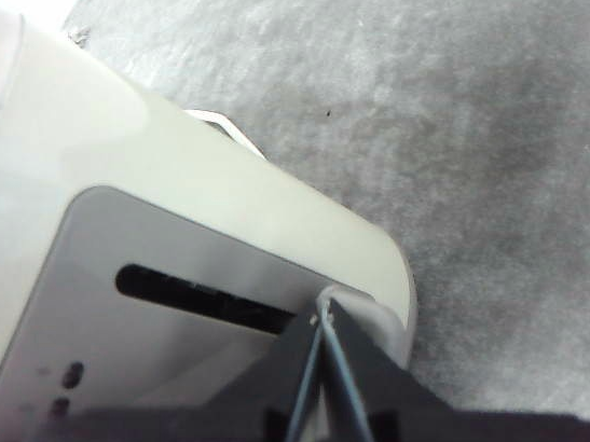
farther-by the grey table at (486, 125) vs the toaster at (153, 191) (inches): 3.8
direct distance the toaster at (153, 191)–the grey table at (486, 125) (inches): 6.2
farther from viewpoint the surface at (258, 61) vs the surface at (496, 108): surface at (258, 61)
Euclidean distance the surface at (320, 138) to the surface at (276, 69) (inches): 3.3
